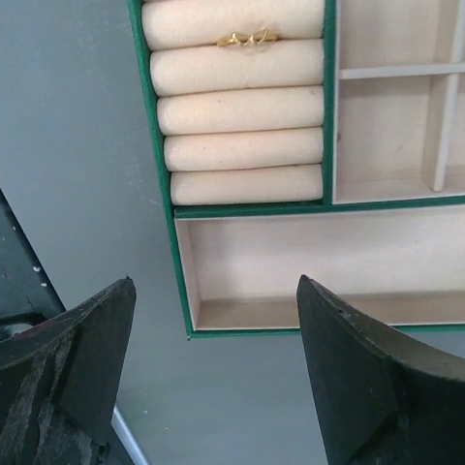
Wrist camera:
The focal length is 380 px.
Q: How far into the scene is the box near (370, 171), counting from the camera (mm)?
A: ~169 mm.
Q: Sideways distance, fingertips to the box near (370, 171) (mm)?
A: Right 69 mm.
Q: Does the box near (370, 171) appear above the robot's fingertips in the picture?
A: Yes.
